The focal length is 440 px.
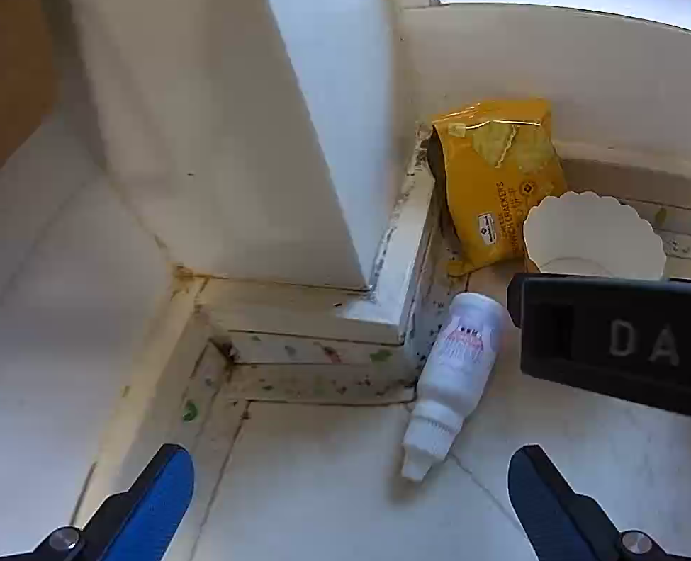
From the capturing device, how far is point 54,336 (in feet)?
0.431

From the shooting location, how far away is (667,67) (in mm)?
121

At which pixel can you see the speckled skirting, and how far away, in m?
(318, 349), 0.140 m

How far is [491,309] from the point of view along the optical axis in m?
0.129

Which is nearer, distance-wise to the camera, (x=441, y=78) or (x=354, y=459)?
(x=354, y=459)

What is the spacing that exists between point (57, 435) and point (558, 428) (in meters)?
0.173

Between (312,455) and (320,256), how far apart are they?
6.6cm

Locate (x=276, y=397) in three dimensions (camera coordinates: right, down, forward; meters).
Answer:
(-0.025, 0.042, 0.153)

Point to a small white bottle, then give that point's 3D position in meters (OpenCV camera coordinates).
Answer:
(454, 374), at (0.032, 0.027, 0.123)

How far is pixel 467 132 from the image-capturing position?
0.142m

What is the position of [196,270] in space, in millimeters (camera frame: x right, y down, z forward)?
(-51, -4, 144)

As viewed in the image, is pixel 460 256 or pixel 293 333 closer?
pixel 293 333

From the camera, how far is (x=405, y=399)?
141 mm

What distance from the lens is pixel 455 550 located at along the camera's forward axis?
108 millimetres

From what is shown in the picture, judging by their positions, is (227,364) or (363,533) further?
(227,364)

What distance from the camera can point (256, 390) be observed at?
157 millimetres

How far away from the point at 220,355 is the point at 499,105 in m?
0.141

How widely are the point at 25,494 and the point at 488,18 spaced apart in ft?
0.787

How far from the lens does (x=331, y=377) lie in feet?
0.479
